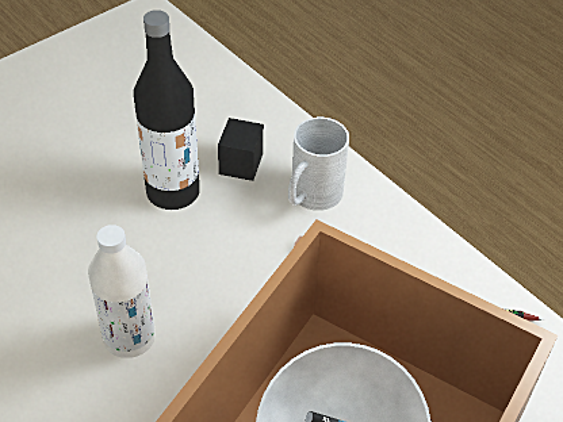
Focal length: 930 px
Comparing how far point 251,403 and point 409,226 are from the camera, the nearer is point 251,403.
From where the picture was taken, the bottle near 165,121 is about 118.3 centimetres away.
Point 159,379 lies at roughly 113.3 centimetres from the camera.
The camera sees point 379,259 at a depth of 104.6 centimetres.
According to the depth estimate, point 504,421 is 91.5 centimetres from the camera.
